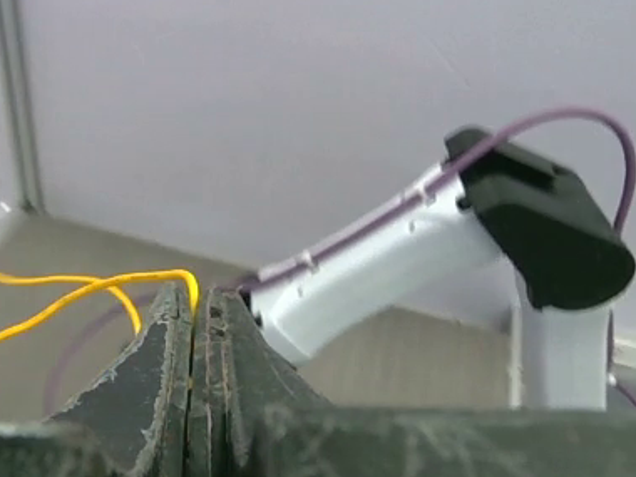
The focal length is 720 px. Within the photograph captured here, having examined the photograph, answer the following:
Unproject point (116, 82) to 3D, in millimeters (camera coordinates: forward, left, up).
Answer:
(946, 274, 211)

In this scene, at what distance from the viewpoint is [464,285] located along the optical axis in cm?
101.8

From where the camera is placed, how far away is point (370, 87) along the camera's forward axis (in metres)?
0.875

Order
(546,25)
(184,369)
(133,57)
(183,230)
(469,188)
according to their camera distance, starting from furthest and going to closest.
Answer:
(183,230)
(133,57)
(546,25)
(469,188)
(184,369)

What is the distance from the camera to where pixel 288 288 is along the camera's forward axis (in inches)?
21.50

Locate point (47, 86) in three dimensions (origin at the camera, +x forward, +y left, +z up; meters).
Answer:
(0.974, 0.383, 0.216)

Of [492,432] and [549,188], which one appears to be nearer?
[492,432]

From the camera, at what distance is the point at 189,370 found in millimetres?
97

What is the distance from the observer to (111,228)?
109.4 cm

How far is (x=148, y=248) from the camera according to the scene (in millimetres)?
1049

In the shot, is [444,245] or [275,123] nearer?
[444,245]

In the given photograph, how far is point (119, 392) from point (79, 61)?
94.2 cm

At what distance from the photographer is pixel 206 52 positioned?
2.927ft

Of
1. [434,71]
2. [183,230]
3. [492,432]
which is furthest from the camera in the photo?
[183,230]

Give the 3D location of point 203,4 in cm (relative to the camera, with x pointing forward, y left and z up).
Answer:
(85.6, 14.0, 28.4)

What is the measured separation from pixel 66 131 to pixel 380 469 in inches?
41.75

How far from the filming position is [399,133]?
90.0 cm

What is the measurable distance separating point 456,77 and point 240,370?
2.605 feet

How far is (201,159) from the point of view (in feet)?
3.239

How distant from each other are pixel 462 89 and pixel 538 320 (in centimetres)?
38.9

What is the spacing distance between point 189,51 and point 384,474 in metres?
0.912

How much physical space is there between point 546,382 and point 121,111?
0.656 metres

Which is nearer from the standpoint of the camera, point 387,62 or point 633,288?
point 387,62
